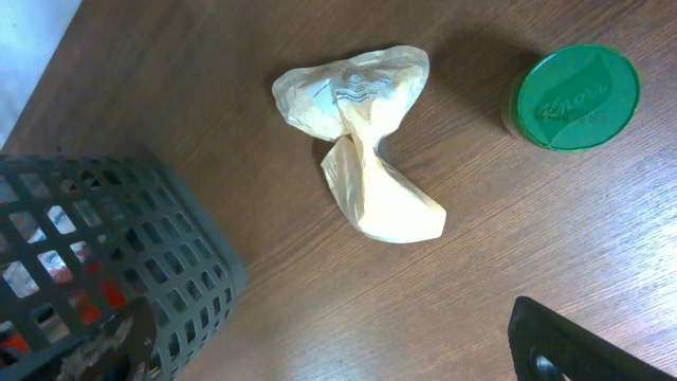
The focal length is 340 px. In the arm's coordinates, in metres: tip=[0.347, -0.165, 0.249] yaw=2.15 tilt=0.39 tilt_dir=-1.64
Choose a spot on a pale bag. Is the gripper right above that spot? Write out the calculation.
Pale bag: pixel (346, 100)
Where the gripper would land: (419, 176)
Offset right in the image ≈ -0.053 m
Offset up in the image ≈ 0.069 m
Image right, in the arm's axes = (cos(yaw), sin(yaw)) = (cos(2.15), sin(2.15)) = (-0.547, 0.837)
Image up, in the arm's axes = (-sin(yaw), cos(yaw)) = (-0.837, -0.547)
Move = offset right × image right + offset up × image up = -0.053 × (-0.547, 0.837) + 0.069 × (-0.837, -0.547) = (-0.029, -0.082) m
New position = tip + move = (0.347, -0.165) + (-0.029, -0.082) = (0.318, -0.247) m
Distance to move = √((-0.029)² + (-0.082)²) = 0.087 m
Lined up (within 0.02 m)? 0.087 ≥ 0.02, so no
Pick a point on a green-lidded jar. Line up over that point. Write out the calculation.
Green-lidded jar: pixel (574, 96)
Where the gripper would land: (419, 176)
Offset right in the image ≈ 0.100 m
Offset up in the image ≈ 0.069 m
Image right, in the arm's axes = (cos(yaw), sin(yaw)) = (cos(2.15), sin(2.15)) = (-0.547, 0.837)
Image up, in the arm's axes = (-sin(yaw), cos(yaw)) = (-0.837, -0.547)
Move = offset right × image right + offset up × image up = 0.100 × (-0.547, 0.837) + 0.069 × (-0.837, -0.547) = (-0.112, 0.046) m
New position = tip + move = (0.347, -0.165) + (-0.112, 0.046) = (0.235, -0.119) m
Distance to move = √((-0.112)² + 0.046²) = 0.121 m
Lined up to begin with (within 0.02 m)? 0.121 ≥ 0.02, so no
